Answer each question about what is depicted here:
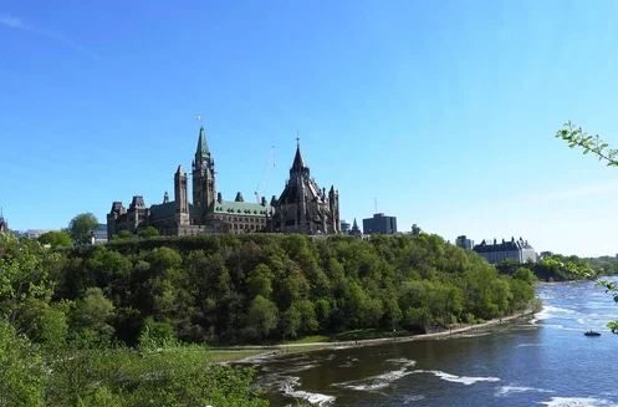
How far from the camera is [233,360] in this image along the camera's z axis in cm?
7348

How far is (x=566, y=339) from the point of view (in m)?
76.2

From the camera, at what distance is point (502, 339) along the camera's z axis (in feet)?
261

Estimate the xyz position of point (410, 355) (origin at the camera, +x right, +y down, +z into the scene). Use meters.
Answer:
(12.74, 19.00, 71.32)

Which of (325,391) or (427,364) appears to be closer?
(325,391)

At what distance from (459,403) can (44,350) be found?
31534 millimetres

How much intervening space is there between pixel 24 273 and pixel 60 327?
25871 mm

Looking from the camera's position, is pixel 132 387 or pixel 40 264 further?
pixel 132 387

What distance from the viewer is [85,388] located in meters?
30.9

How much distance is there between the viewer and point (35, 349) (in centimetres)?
2819

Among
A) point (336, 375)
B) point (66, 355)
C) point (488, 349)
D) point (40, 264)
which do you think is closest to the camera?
point (40, 264)

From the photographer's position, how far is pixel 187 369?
31189mm

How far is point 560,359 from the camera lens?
2469 inches

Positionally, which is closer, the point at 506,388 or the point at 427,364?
the point at 506,388

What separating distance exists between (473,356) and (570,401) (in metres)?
21.6

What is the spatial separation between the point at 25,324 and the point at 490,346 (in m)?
56.0

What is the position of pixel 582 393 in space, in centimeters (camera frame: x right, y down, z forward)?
(2254, 1569, 4762)

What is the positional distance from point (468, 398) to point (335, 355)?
29515 mm

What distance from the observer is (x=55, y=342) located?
35295mm

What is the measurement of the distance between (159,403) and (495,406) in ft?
92.6

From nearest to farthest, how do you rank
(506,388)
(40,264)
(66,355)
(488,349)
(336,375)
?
(40,264) → (66,355) → (506,388) → (336,375) → (488,349)

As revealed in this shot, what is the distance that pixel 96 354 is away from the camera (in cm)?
3517

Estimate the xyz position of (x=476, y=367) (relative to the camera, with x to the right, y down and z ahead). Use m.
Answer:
(17.54, 17.17, 59.90)
